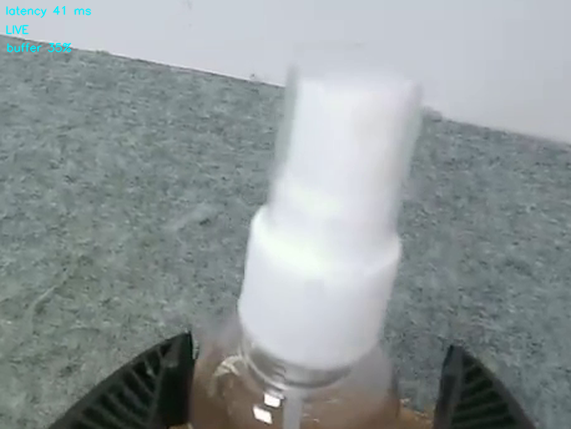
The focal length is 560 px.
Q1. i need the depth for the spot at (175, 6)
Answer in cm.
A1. 42.2 cm

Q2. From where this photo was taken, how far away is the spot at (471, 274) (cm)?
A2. 32.9 cm

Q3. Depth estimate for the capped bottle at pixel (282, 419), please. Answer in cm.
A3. 11.5 cm

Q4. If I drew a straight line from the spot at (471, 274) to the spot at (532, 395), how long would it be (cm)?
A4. 7.6 cm

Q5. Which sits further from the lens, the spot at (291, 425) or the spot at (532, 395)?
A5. the spot at (532, 395)

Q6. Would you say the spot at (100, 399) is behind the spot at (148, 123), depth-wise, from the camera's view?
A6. nope

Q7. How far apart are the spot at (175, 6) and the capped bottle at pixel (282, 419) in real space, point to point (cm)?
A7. 37.4 cm

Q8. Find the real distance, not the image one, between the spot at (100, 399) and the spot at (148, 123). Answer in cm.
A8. 31.3 cm

